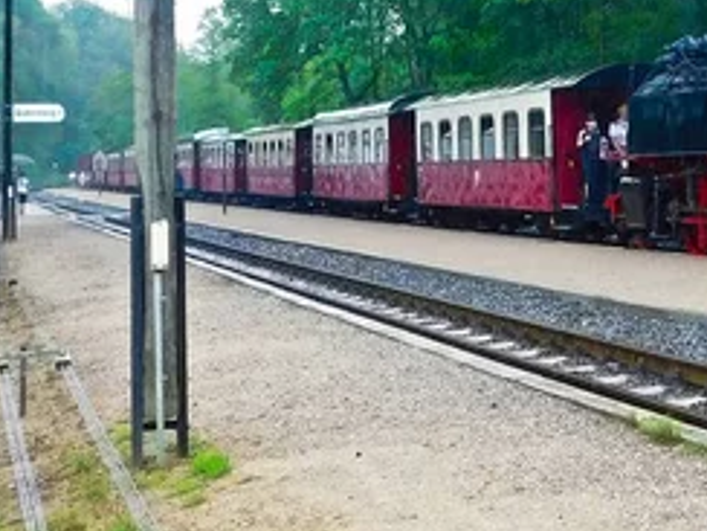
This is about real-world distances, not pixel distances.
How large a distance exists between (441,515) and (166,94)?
146 inches

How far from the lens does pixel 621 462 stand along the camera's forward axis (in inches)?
293

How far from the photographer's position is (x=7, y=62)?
3218cm

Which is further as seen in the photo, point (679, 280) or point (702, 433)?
point (679, 280)

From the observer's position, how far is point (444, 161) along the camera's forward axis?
99.5 ft

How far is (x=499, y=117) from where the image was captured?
27.1 m

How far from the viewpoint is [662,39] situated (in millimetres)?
35368

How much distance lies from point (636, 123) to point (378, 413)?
12.9 m

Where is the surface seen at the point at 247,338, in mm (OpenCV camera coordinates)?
(-1014, 706, 13700)

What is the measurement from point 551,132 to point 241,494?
17.9 metres

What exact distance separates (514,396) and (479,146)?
62.5ft

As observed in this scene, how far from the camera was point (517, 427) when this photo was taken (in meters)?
8.58

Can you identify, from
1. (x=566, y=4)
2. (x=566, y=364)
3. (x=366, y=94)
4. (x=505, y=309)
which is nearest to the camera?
(x=566, y=364)

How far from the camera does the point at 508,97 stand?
26646 millimetres

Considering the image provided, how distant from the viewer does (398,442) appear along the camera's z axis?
8.46 metres

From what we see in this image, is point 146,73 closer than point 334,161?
Yes

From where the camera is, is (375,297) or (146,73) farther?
(375,297)

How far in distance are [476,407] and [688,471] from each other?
2.38m

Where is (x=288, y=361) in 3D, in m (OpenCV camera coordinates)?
(-0.55, 0.82, 12.01)

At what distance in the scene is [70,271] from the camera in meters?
22.9

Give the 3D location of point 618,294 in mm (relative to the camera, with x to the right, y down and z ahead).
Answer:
(2960, 325, 15259)

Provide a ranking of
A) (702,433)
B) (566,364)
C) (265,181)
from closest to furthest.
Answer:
(702,433), (566,364), (265,181)

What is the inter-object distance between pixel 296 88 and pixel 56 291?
4341cm
